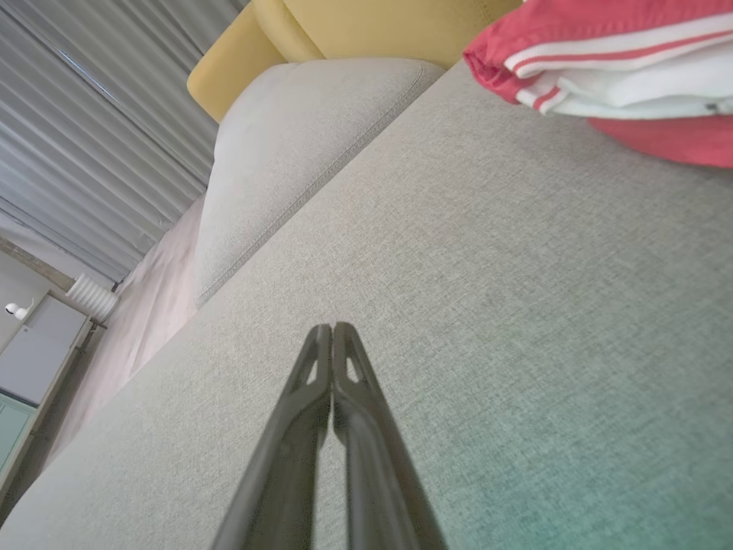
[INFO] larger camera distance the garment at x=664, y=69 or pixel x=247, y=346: Pixel x=247, y=346.
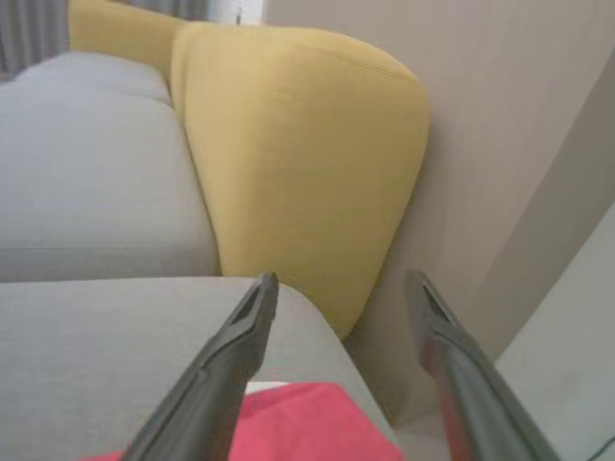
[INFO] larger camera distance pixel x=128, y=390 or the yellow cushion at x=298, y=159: The yellow cushion at x=298, y=159.
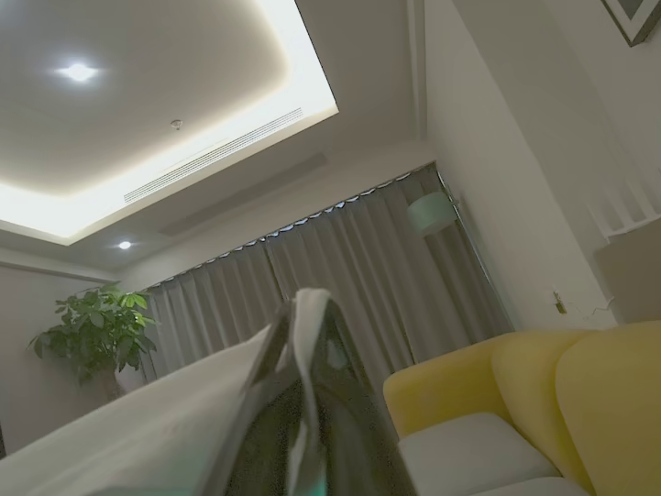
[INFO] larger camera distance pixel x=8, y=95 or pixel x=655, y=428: Pixel x=8, y=95.
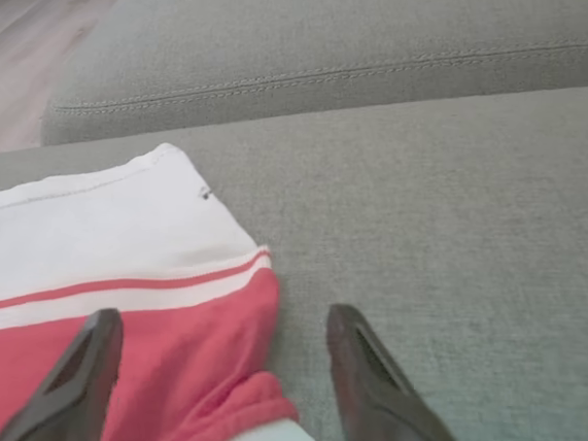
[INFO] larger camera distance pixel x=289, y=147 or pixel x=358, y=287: Pixel x=289, y=147.
